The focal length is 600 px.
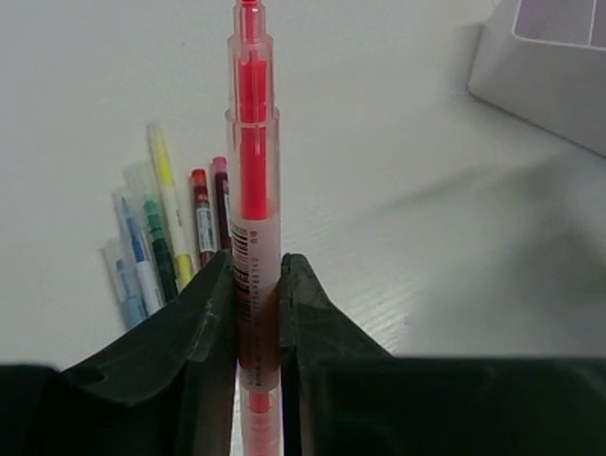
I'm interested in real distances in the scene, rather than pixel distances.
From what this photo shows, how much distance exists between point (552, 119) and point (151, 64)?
1.025 feet

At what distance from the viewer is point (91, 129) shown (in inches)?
14.99

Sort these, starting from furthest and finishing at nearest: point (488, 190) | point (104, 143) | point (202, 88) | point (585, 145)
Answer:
1. point (585, 145)
2. point (488, 190)
3. point (202, 88)
4. point (104, 143)

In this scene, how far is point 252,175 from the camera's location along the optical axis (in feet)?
0.356

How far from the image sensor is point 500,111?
48.2 cm

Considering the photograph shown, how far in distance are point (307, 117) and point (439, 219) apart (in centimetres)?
11.9

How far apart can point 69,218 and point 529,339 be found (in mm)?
306

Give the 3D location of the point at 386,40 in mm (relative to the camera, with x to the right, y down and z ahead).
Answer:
(68, -154, 482)

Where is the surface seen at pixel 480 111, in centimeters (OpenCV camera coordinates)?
(14.2, -9.3, 47.7)

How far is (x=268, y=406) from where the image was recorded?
0.451ft

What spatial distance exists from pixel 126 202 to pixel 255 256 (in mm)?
268

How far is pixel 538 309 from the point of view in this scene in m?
0.414

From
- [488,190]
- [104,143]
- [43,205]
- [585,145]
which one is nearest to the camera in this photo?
[43,205]

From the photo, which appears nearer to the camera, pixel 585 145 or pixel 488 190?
pixel 488 190

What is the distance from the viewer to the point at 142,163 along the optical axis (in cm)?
38.0

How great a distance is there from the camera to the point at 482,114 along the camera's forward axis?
1.560ft

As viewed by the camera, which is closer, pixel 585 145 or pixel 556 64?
pixel 556 64

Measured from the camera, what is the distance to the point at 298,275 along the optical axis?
12.5cm

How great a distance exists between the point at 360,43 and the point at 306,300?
400 millimetres

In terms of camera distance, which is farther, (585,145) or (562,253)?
(585,145)

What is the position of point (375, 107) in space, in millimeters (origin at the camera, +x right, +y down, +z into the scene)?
(55, -92, 450)

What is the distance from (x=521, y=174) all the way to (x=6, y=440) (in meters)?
0.469

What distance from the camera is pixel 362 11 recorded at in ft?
1.606
